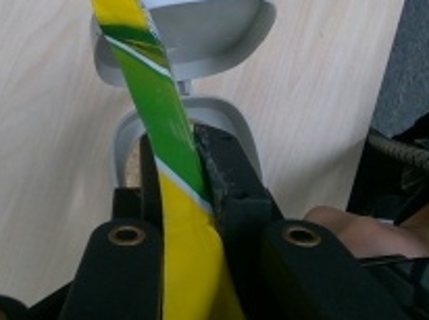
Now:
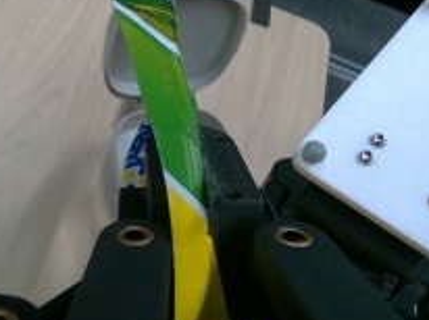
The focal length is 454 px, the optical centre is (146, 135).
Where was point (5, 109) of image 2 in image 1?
[14, 54]
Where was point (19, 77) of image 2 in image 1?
[28, 12]
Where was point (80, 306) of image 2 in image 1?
on the gripper
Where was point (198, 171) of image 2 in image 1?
on the gripper
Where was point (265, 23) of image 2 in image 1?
out of view
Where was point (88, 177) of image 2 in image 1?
[107, 133]
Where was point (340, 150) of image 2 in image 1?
moved
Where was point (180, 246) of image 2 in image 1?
on the gripper
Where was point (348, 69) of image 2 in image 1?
out of view
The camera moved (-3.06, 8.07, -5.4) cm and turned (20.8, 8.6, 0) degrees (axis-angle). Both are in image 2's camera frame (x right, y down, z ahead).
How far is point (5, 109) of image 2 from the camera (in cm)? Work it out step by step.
Match in image 1: (14, 54)
Lens distortion: small
With the camera's turn undone = (14, 54) rotated by (-20.8, -8.6, 0) degrees = (-65, 221)
Parallax in y = 221 - 109 = 112 px
Pixels from centre = 221 - 135 = 86 px
Depth = (focal length * move down - pixels from centre * move ahead) / parallax = (454 * 8.07 - 86 * (-5.4)) / 112 = (3663.78 - (-464.4)) / 112 = 4128.18 / 112 = 36.9 cm
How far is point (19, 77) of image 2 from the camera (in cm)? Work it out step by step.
Match in image 1: (28, 12)
Lens distortion: small
With the camera's turn undone = (28, 12) rotated by (-20.8, -8.6, 0) degrees = (-44, 178)
Parallax in y = 178 - 77 = 101 px
Pixels from centre = 178 - 135 = 43 px
Depth = (focal length * move down - pixels from centre * move ahead) / parallax = (454 * 8.07 - 43 * (-5.4)) / 101 = (3663.78 - (-232.2)) / 101 = 3895.98 / 101 = 38.6 cm
